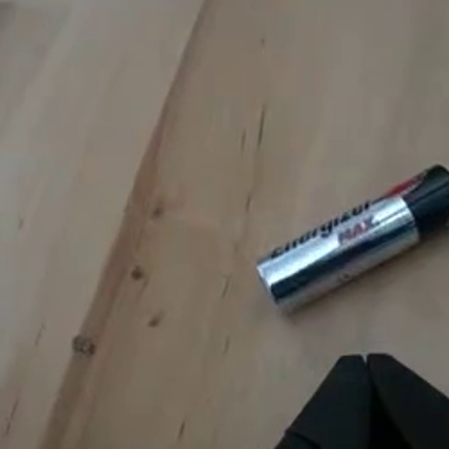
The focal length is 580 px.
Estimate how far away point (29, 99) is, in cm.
17.9
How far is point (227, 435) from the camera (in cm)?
12.8
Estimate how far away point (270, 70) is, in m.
0.170
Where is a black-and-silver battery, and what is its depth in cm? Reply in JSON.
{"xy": [342, 248], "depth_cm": 13.2}
